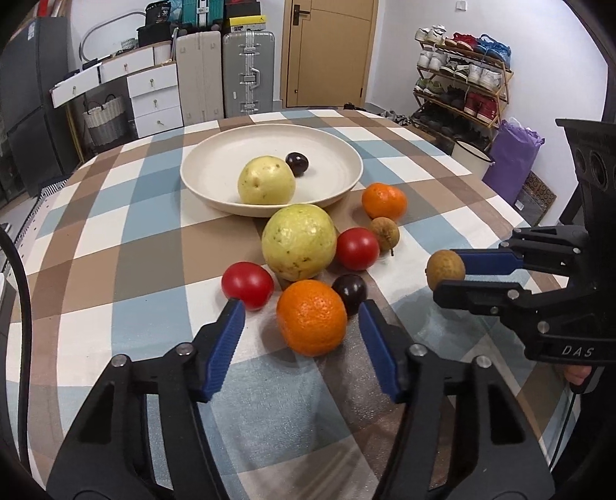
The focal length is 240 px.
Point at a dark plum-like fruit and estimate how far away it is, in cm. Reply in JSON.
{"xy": [296, 160], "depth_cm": 23.7}
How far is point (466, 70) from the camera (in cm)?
85.7
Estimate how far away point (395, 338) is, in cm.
8.2
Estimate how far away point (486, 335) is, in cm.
13.2
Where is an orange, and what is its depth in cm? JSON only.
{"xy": [311, 315], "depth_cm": 10.4}
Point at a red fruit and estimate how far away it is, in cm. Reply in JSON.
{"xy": [246, 282], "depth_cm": 12.8}
